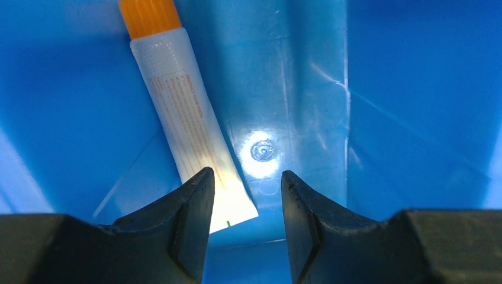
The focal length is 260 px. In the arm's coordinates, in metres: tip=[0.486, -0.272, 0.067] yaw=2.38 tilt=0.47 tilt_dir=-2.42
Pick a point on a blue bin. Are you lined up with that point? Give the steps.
Blue bin: pixel (382, 66)
Where the gripper would land: (245, 148)
Error right in the image ≈ 0.070 m
Error up in the image ≈ 0.061 m
Image right, in the arm's axes = (cos(yaw), sin(yaw)) = (cos(2.38), sin(2.38)) = (-0.724, 0.690)
Image up, in the arm's axes = (-sin(yaw), cos(yaw)) = (-0.690, -0.724)
Move = error right · image right + error up · image up = 0.070 · (-0.724, 0.690) + 0.061 · (-0.690, -0.724) = (-0.093, 0.004) m
Target = tip + move = (0.486, -0.272) + (-0.093, 0.004) = (0.393, -0.268) m
Length of the move = √((-0.093)² + 0.004²) = 0.093 m
Lined up (within 0.02 m)? 0.093 ≥ 0.02, so no
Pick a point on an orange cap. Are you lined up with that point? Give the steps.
Orange cap: pixel (150, 17)
Where the gripper would land: (245, 148)
Error right in the image ≈ -0.048 m
Error up in the image ≈ 0.084 m
Image right, in the arm's axes = (cos(yaw), sin(yaw)) = (cos(2.38), sin(2.38)) = (-0.724, 0.690)
Image up, in the arm's axes = (-sin(yaw), cos(yaw)) = (-0.690, -0.724)
Move = error right · image right + error up · image up = -0.048 · (-0.724, 0.690) + 0.084 · (-0.690, -0.724) = (-0.023, -0.094) m
Target = tip + move = (0.486, -0.272) + (-0.023, -0.094) = (0.463, -0.366) m
Length of the move = √((-0.023)² + (-0.094)²) = 0.097 m
Lined up (within 0.02 m)? 0.097 ≥ 0.02, so no
